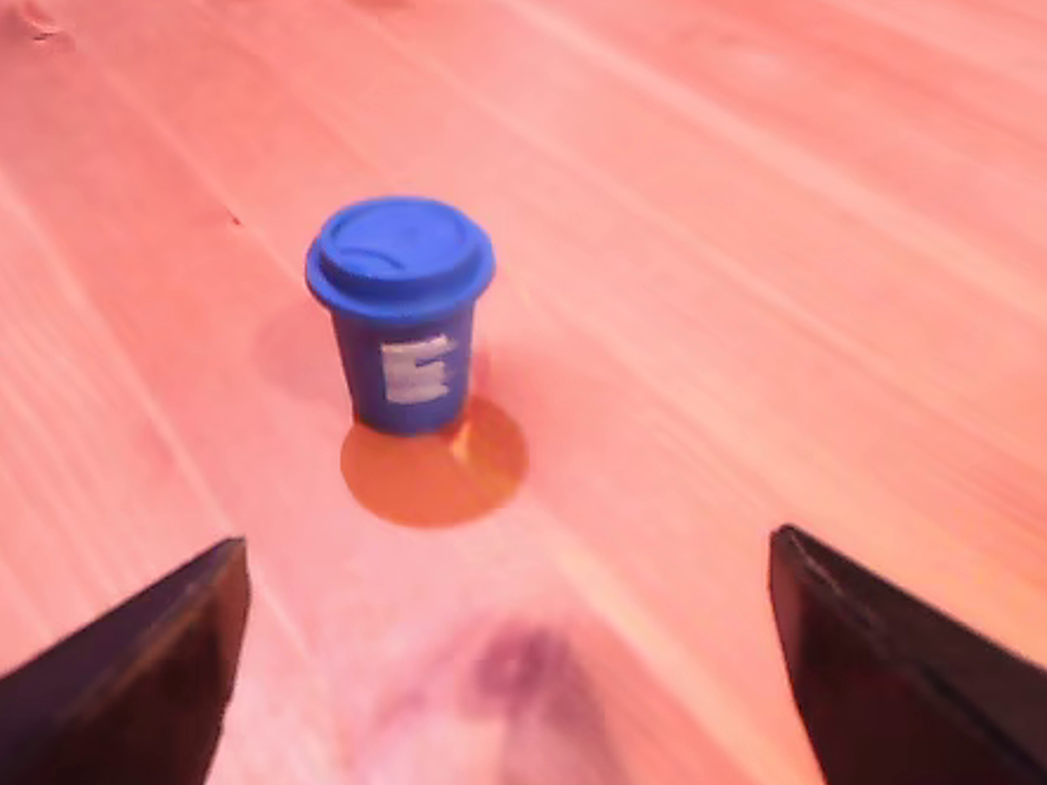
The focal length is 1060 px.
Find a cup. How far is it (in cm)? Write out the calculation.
Pixel: (398, 266)
Endpoints: (400, 197), (400, 433)
Size in the image = 433 - 197 = 236 px
Real size ≈ 4.8 cm
Depth = focal length · real size / size in the image = 1060 · 4.8 / 236 = 21.6 cm
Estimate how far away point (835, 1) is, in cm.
38.7
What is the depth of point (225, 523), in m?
0.20
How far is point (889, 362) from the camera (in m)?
0.23
